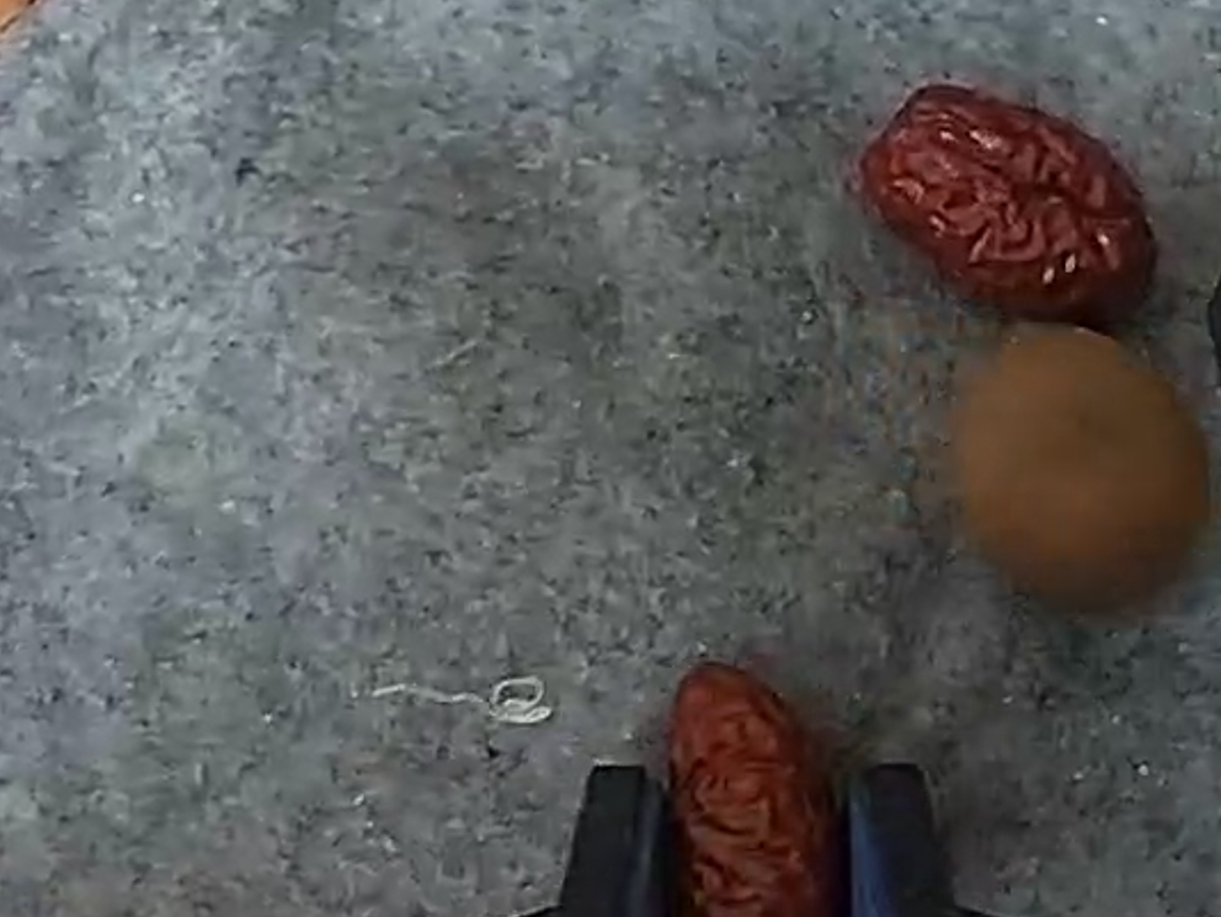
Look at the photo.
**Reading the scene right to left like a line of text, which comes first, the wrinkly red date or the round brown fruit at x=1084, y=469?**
the round brown fruit

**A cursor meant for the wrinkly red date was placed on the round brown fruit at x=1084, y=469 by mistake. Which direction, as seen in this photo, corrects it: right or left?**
left

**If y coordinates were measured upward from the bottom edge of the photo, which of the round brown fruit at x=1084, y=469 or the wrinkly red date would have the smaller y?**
the wrinkly red date

